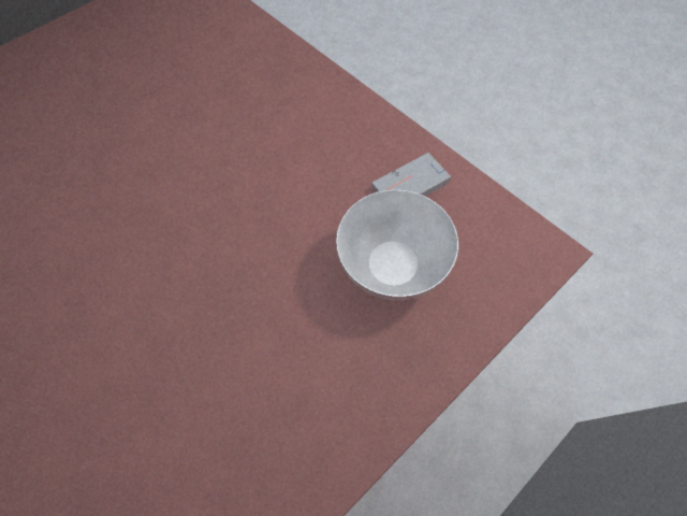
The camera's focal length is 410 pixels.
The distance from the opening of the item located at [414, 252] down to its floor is 8.0 centimetres.
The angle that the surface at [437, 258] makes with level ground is 49 degrees.
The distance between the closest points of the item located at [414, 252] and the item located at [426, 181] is 2.7 centimetres.
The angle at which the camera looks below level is 64 degrees.
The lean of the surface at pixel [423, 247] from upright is 50 degrees.
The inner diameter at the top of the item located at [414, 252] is 18.0 centimetres.
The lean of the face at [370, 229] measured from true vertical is 44 degrees.
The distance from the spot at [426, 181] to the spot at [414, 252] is 14.0 centimetres.
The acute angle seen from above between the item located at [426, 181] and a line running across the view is 31 degrees.
